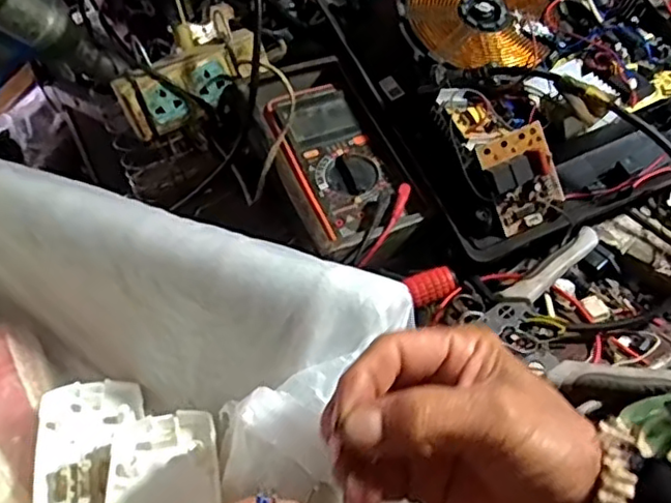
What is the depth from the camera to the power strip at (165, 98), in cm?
56.8
